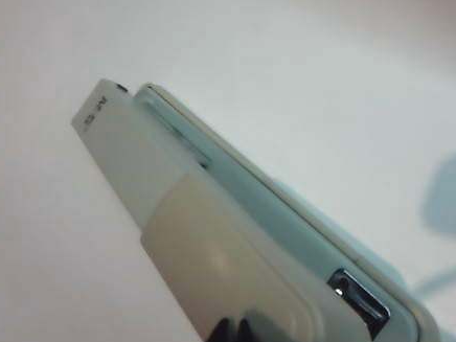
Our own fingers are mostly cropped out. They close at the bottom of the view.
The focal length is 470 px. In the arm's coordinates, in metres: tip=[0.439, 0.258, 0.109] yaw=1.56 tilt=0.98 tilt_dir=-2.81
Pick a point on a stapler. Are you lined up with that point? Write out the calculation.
Stapler: at (242, 252)
Where the gripper would land if lowered vertically: (266, 331)
Offset right in the image ≈ -0.009 m
Offset up in the image ≈ 0.019 m
Image right, in the arm's axes = (cos(yaw), sin(yaw)) = (cos(1.56), sin(1.56)) = (0.011, 1.000)
Image up, in the arm's axes = (-sin(yaw), cos(yaw)) = (-1.000, 0.011)
Move = offset right × image right + offset up × image up = -0.009 × (0.011, 1.000) + 0.019 × (-1.000, 0.011) = (-0.019, -0.009) m
New position = tip + move = (0.439, 0.258) + (-0.019, -0.009) = (0.420, 0.249) m
Length of the move = √((-0.019)² + (-0.009)²) = 0.021 m
Lined up (within 0.02 m)? 0.021 ≥ 0.02, so no
